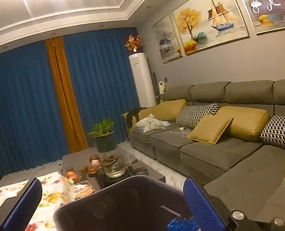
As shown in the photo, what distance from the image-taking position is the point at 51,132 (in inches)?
108.90

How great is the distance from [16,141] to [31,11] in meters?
2.259

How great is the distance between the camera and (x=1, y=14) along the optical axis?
4.983 feet

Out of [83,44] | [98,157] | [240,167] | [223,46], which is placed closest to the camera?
[240,167]

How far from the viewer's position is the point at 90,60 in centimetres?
305.9

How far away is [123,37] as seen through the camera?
3.327 metres

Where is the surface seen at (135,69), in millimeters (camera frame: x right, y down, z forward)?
(-104, -877, 3231)

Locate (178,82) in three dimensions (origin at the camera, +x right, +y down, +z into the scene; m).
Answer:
(0.608, -0.546, 2.837)

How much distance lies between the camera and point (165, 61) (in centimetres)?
297.2

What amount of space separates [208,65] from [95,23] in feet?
6.717

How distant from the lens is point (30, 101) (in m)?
2.593

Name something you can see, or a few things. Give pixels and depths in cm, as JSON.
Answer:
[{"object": "dark grey trash bin", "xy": [85, 228], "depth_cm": 28.3}, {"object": "grey sofa", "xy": [224, 142], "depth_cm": 139.9}]

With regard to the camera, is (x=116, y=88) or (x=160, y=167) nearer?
(x=160, y=167)

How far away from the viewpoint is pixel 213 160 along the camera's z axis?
46.95 inches

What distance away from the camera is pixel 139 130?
7.787ft

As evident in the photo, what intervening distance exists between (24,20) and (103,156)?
255.3 cm

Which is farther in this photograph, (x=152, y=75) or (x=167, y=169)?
(x=152, y=75)

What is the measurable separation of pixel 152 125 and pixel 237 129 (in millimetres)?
1164
